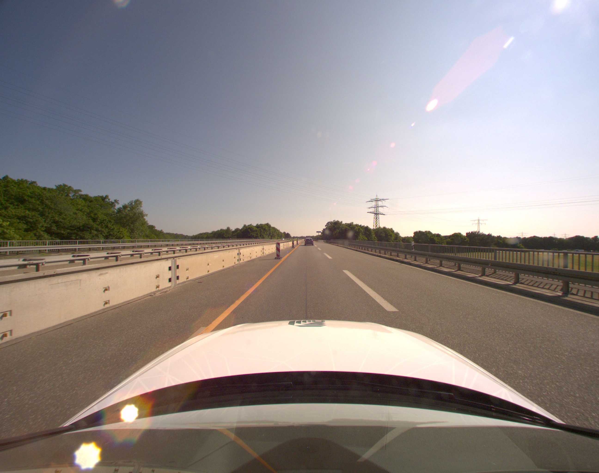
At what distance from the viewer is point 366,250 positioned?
2452cm

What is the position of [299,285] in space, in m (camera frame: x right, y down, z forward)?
(-0.12, 1.58, 7.09)

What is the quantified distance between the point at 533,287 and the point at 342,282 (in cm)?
536

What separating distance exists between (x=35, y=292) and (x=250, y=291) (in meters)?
3.96

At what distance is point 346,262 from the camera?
1394cm

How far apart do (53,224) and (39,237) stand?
2.59 metres

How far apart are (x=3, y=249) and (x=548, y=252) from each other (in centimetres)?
2147

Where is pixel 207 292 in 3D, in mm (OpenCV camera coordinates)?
(-2647, 1569, 6178)

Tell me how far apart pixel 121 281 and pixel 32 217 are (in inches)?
1575

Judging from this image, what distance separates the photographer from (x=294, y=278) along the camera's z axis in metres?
8.30

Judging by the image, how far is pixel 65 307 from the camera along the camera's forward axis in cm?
390

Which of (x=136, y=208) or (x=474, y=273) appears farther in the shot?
(x=136, y=208)

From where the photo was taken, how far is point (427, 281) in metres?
7.75

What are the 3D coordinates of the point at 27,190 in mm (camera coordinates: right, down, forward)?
(-39942, -6343, 32431)

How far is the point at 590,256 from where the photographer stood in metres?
5.95

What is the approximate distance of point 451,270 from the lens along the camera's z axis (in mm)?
9718

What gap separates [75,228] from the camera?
119 ft

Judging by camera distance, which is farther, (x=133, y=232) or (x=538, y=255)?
(x=133, y=232)

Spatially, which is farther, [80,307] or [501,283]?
[501,283]

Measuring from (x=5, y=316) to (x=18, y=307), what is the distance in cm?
17

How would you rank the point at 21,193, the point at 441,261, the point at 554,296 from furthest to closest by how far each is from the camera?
the point at 21,193, the point at 441,261, the point at 554,296

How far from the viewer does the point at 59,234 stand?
38.0 metres

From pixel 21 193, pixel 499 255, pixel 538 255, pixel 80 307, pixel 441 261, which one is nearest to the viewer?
pixel 80 307
